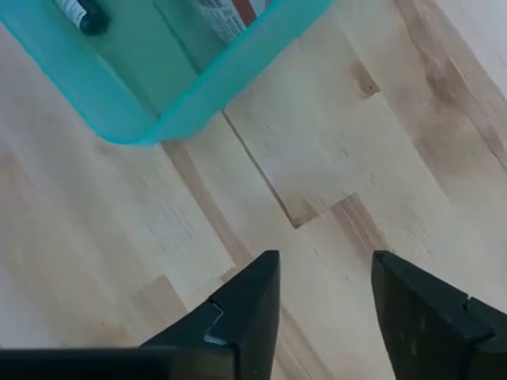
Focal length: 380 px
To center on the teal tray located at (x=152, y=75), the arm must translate left.
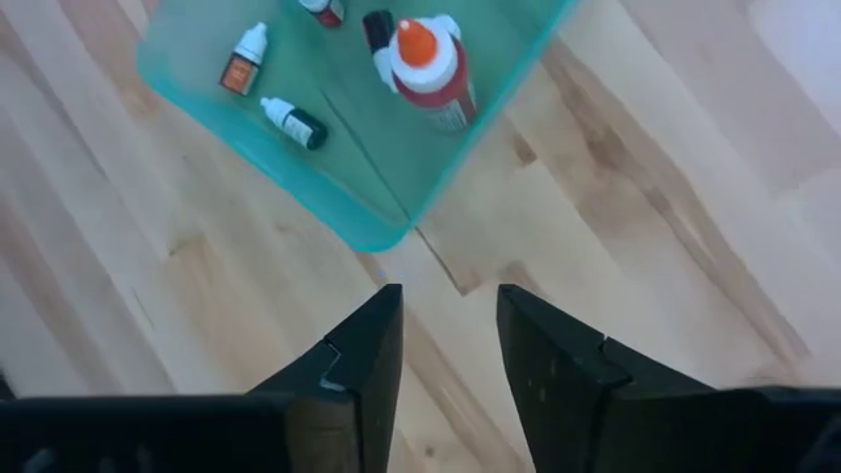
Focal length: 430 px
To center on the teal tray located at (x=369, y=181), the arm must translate left.
